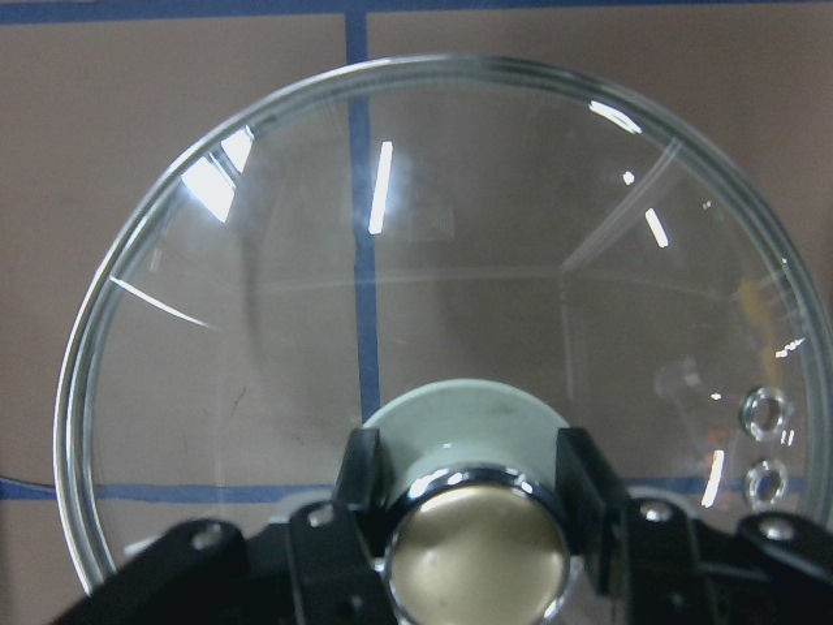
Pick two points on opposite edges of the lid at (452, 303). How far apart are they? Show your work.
Real size ≈ 21.6 cm
Edges: (71, 338), (806, 272)
Size in the image = √((806 − 71)² + (338 − 272)²) = 738 px
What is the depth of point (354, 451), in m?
0.137
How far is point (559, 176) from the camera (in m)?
0.275
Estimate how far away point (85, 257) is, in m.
0.303
